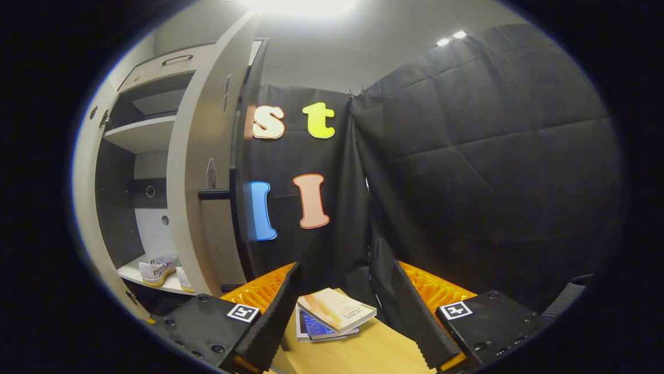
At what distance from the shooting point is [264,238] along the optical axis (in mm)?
786

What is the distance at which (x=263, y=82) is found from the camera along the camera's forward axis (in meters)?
0.992

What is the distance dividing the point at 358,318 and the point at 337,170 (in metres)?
0.875

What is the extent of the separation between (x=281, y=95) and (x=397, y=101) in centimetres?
72.4

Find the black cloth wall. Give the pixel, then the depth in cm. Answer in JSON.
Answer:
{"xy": [483, 166], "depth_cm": 40.7}

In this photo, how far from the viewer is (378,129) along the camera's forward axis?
91.8cm

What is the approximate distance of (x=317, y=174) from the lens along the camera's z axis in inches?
40.32

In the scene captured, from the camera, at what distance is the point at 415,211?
0.712 metres

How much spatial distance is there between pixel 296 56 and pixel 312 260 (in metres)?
1.652

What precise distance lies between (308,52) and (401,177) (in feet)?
4.457

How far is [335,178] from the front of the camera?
1070 mm

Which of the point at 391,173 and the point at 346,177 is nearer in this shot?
the point at 391,173

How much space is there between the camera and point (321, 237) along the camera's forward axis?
978 mm

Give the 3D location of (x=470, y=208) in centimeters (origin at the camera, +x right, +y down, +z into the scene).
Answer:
(43.4, 7.9, 45.2)

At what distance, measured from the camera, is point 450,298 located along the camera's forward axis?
0.071m

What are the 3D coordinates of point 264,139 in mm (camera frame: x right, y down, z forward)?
(-373, -294, 927)

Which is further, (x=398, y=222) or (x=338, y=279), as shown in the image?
(x=338, y=279)

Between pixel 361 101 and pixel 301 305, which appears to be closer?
pixel 301 305

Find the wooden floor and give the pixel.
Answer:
[356, 359]
